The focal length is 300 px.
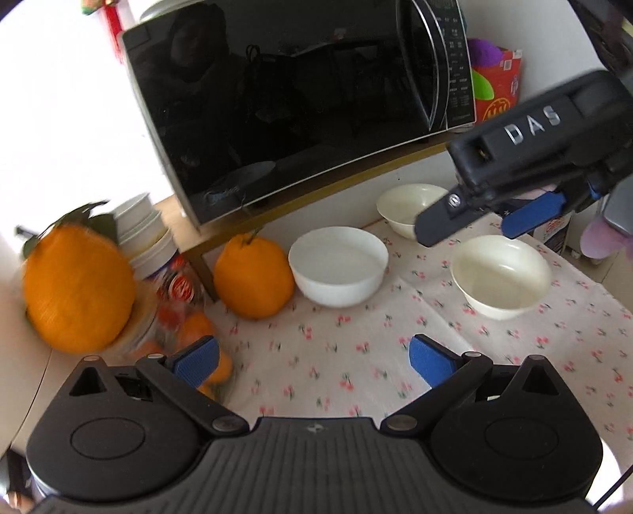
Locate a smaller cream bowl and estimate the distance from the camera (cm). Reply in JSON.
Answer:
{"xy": [403, 211], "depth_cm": 41.5}

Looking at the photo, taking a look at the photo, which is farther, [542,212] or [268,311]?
[268,311]

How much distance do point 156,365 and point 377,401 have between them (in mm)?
205

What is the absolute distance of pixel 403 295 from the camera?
32.0 cm

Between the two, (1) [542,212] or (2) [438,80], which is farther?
(2) [438,80]

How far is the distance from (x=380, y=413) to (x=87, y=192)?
0.546 meters

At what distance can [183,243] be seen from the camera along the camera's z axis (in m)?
0.367

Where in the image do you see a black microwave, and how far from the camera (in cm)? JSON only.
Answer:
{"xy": [300, 99], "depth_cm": 28.2}

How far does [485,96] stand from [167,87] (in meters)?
0.513

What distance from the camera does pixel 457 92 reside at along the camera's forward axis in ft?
1.114

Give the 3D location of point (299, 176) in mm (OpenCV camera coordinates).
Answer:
(-17, -107, 327)

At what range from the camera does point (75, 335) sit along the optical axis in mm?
148

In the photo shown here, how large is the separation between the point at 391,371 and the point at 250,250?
18.8 centimetres

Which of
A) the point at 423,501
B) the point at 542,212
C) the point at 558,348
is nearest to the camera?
the point at 423,501

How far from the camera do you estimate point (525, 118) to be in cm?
6.5

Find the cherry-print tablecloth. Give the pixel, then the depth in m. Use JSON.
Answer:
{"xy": [340, 356], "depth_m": 0.283}

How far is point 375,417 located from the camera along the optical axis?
226 mm

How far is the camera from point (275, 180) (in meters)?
0.318

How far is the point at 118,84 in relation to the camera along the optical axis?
0.329m

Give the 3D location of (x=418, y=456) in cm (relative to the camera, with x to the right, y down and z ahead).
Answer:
(2.1, 3.8, 4.8)

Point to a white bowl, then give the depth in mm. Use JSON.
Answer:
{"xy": [338, 271], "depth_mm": 348}
